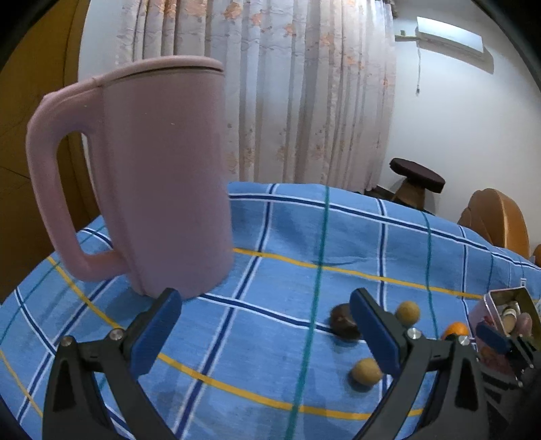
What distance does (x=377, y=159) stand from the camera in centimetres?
197.5

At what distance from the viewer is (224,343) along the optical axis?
0.517 feet

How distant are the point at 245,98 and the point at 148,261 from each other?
0.892 meters

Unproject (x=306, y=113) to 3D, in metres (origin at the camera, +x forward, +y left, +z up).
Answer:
(1.055, -0.244, 0.688)

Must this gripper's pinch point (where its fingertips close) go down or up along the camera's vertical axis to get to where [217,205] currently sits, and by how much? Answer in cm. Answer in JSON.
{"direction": "up", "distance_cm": 5.8}

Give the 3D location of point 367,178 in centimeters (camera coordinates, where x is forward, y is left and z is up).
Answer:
(199.8, -111.3, 57.1)

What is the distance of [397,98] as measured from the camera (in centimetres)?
161.9

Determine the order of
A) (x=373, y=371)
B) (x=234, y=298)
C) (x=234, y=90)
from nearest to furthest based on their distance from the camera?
(x=373, y=371)
(x=234, y=298)
(x=234, y=90)

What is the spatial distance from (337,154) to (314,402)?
1.582m

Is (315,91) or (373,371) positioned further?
(315,91)

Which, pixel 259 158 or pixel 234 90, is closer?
pixel 234 90

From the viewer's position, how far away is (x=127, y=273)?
0.169 meters

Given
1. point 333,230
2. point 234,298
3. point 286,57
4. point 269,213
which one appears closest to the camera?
point 234,298

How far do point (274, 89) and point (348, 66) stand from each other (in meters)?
0.769

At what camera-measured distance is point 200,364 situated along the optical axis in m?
0.139

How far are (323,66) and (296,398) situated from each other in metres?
1.335

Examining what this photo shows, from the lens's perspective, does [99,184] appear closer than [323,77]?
Yes

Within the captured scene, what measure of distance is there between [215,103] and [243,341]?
0.196 m

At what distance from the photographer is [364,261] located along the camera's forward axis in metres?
0.230

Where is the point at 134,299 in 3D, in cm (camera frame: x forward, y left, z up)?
(18.3, 14.0, -7.3)

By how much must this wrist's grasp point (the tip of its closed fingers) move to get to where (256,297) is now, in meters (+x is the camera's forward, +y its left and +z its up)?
(0.070, 0.008, -0.032)

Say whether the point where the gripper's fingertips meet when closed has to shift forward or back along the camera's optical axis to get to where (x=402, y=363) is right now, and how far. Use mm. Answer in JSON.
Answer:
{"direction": "back", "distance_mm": 79}

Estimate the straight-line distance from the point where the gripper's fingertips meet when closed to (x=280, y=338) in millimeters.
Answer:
69

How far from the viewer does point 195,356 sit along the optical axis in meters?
0.144

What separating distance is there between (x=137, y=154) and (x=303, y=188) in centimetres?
21.9

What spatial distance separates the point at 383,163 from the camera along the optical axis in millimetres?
2107

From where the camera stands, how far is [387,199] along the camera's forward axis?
2.042 meters
